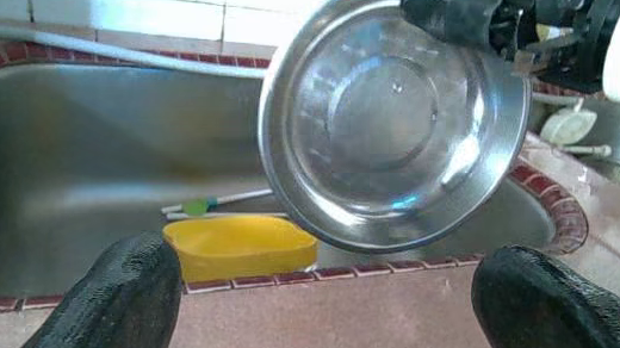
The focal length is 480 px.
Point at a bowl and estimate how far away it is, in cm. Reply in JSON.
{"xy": [392, 128], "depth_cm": 32.0}
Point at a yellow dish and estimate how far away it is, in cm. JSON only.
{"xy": [234, 247], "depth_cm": 38.8}
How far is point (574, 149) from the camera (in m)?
0.677
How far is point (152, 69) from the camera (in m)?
0.440
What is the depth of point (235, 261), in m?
0.376
